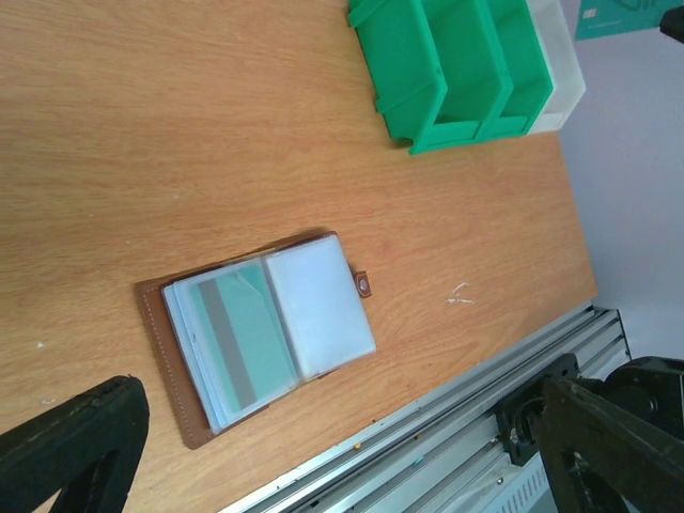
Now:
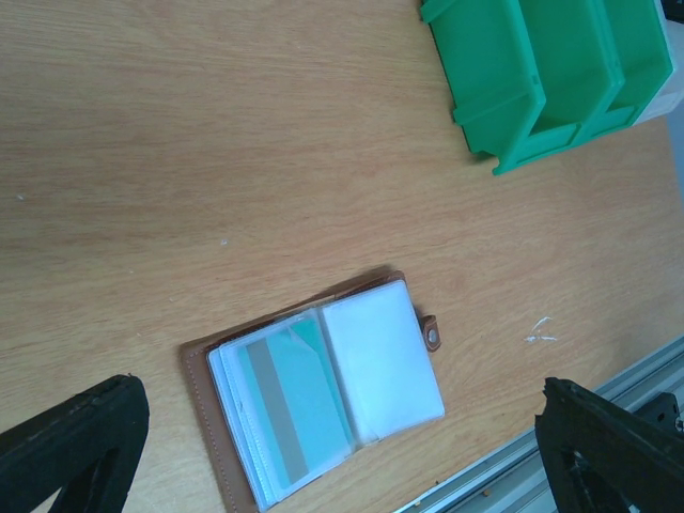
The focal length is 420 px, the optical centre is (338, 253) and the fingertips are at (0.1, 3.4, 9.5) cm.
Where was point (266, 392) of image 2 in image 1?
[217, 326]
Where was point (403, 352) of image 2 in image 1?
[338, 297]
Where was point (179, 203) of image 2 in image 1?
[134, 159]
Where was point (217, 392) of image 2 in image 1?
[172, 324]
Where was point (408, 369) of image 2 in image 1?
[343, 311]
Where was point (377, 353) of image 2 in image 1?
[315, 297]
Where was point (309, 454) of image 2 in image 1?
[257, 384]
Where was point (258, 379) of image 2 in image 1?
[209, 314]
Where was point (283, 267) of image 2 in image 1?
[230, 222]
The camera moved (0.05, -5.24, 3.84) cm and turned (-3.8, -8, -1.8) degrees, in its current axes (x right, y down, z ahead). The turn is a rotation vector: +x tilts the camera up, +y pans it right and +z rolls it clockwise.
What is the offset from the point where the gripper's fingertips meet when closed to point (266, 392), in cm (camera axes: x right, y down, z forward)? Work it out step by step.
Same point in image 1: (217, 326)
Lens distortion: small
Corrected for the turn = (217, 326) rotated by (3.8, 8, 1.8) degrees = (278, 293)
Shift in y = 293 - 392 = -99 px
Pixels from centre = 293 - 253 = 40 px
Depth = (focal length * move down - pixels from centre * move ahead) / shift = (420 * (-5.24) - 40 * 3.84) / (-99) = (-2200.8 - 153.6) / (-99) = -2354.4 / (-99) = 23.8 cm
Right of the camera = (x - centre x) * depth / focal length = (266 - 338) * 23.8 / 420 = -4.1 cm
Down from the camera = (y - centre y) * depth / focal length = (392 - 253) * 23.8 / 420 = 7.9 cm
From the fingertips = (right, down, depth) - fingertips = (-4.1, 7.9, 23.8) - (0.1, 3.4, 9.5) = (-4.2, 4.5, 14.3) cm
Between the fingers? no
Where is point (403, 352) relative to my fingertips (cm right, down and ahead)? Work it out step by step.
Same point in image 1: (338, 297)
Lens distortion: small
Corrected for the turn = (338, 297) rotated by (3.8, 8, 1.8) degrees = (396, 270)
Shift in y = 270 - 352 = -82 px
Pixels from centre = 270 - 253 = 17 px
Depth = (focal length * move down - pixels from centre * move ahead) / shift = (420 * (-5.24) - 17 * 3.84) / (-82) = (-2200.8 - 65.28) / (-82) = -2266.08 / (-82) = 27.6 cm
Right of the camera = (x - centre x) * depth / focal length = (403 - 338) * 27.6 / 420 = 4.3 cm
Down from the camera = (y - centre y) * depth / focal length = (352 - 253) * 27.6 / 420 = 6.5 cm
From the fingertips = (right, down, depth) - fingertips = (4.3, 6.5, 27.6) - (0.1, 3.4, 9.5) = (4.2, 3.1, 18.1) cm
Between the fingers? no
